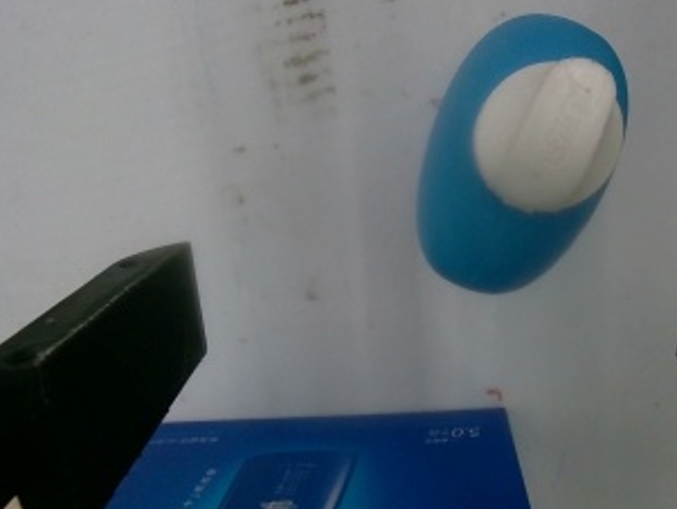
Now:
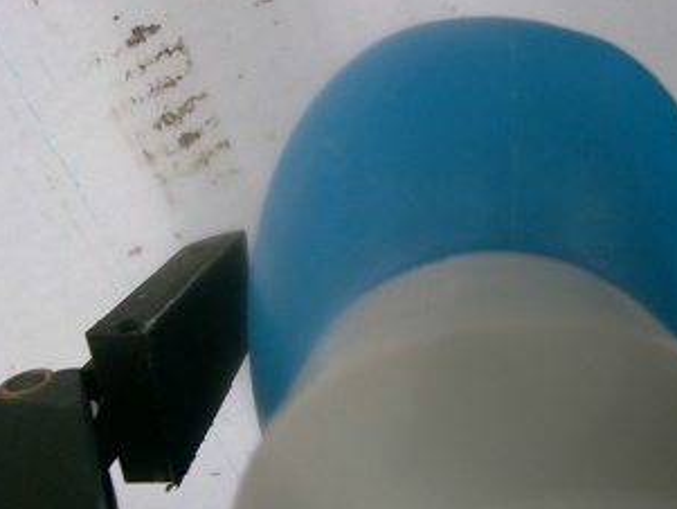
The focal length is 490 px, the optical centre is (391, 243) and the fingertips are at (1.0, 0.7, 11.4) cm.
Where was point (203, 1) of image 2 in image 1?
out of view
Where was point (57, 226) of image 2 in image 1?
[187, 118]
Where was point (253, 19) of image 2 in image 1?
[376, 9]
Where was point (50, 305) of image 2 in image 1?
[159, 176]
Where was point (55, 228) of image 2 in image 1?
[184, 119]
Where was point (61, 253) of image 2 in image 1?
[183, 139]
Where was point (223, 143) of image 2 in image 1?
[331, 88]
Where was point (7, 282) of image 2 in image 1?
[133, 151]
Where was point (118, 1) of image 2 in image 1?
out of view
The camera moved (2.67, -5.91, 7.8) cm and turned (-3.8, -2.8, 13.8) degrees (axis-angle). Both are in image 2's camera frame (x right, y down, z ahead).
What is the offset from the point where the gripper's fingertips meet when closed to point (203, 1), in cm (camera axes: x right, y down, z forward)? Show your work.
Match in image 1: out of view, so can't triangulate
Depth by eye: about 19.5 cm
Right of the camera = (x - centre x) * depth / focal length = (203 - 391) * 19.5 / 490 = -7.5 cm
Down from the camera = (y - centre y) * depth / focal length = (1 - 243) * 19.5 / 490 = -9.6 cm
Offset = (right, down, depth) - fingertips = (-7.5, -9.6, 19.5) - (1.0, 0.7, 11.4) = (-8.5, -10.3, 8.1) cm
Would closing now pinch that exact spot? no
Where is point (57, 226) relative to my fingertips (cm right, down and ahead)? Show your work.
Match in image 1: (187, 118)
Lens distortion: small
Without the rotation = (187, 118) rotated by (3.8, 2.8, -13.8) degrees = (184, 136)
Disparity in x = 184 - 57 = 127 px
Pixels from centre = 184 - 391 = -207 px
Depth = (focal length * move right - pixels from centre * move ahead) / disparity = (490 * 2.67 - (-207) * 7.8) / 127 = (1308.3 - (-1614.6)) / 127 = 2922.9 / 127 = 23.0 cm
Right of the camera: about -15.9 cm
Down from the camera: about -0.8 cm
Offset = (right, down, depth) - fingertips = (-15.9, -0.8, 23.0) - (1.0, 0.7, 11.4) = (-16.9, -1.5, 11.6) cm
Would closing now pinch that exact spot? no
